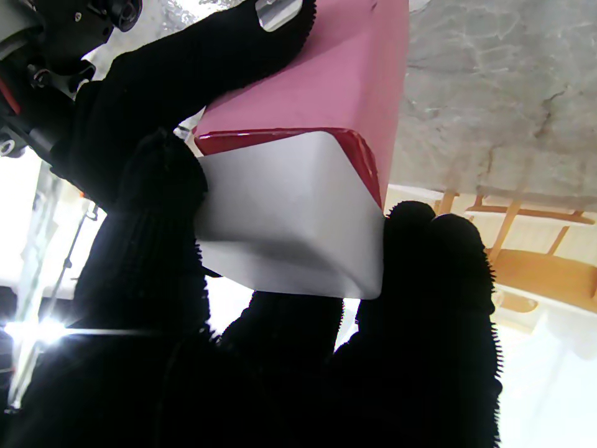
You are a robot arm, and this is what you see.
- what depth is the surface at (214, 23) at
- 99 mm.
- For this image, determine the depth of the container located at (295, 212).
- Somewhere near 89 mm.
- Am I right that the surface at (30, 26) is closer to the camera than the surface at (472, 67), or not?
- yes
